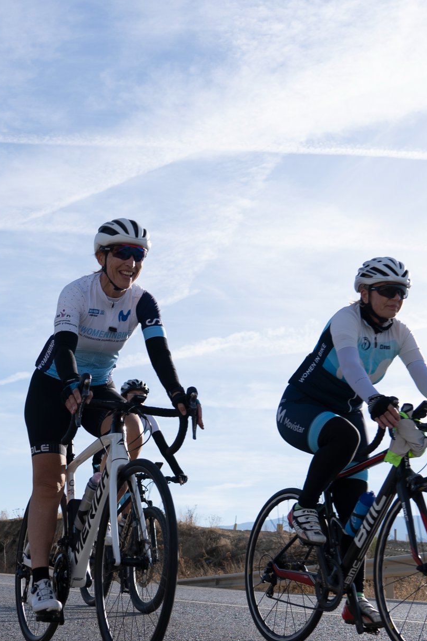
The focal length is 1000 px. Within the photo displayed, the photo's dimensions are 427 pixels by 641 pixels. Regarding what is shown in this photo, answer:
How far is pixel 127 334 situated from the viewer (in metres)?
5.93

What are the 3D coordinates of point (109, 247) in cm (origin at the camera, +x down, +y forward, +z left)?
(-42, 573, 60)

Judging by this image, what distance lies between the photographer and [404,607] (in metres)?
5.36

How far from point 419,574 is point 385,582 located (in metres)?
0.28

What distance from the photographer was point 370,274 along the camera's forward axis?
19.7ft

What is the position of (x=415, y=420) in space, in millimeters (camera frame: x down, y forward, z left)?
(535, 5374, -1084)

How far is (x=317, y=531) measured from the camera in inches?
232

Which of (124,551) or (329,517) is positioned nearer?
(124,551)

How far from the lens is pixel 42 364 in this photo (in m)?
5.93

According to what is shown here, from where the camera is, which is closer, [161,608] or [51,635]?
[161,608]

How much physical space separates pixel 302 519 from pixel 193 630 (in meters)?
1.24

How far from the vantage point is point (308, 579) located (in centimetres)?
599

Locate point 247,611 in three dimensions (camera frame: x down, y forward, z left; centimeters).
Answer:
(247, 850, -29)

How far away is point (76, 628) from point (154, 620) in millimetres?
2175

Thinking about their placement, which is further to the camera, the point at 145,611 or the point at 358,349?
the point at 358,349

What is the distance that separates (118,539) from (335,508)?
169 cm

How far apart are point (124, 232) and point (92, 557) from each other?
5.92 feet

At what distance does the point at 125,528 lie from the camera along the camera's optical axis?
5.00 metres

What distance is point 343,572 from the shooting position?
565cm

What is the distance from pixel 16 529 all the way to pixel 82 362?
97.2ft

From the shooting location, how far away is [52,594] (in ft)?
17.4
